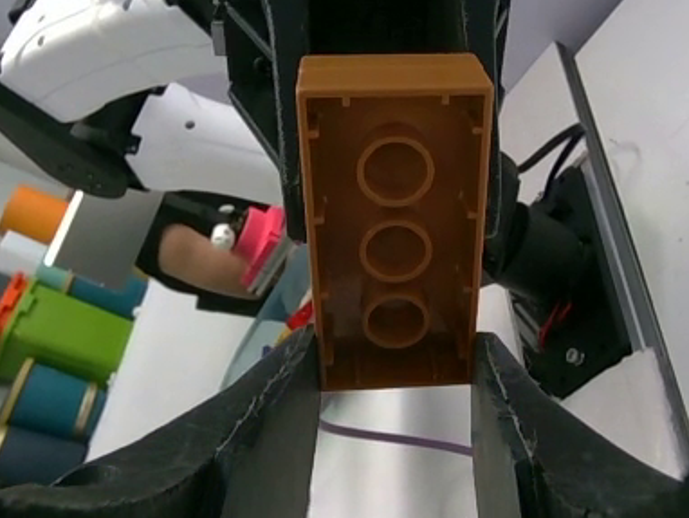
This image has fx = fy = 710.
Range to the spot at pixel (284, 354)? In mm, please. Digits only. 125
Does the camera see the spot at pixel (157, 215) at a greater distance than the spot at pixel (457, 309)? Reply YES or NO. YES
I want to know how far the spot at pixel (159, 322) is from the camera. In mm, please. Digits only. 2443
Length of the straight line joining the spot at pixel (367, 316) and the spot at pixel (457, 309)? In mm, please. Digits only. 18
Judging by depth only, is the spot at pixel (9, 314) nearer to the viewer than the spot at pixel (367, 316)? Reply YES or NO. NO
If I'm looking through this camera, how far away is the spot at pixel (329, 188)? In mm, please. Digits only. 129
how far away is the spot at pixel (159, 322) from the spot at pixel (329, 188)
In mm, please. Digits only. 2403
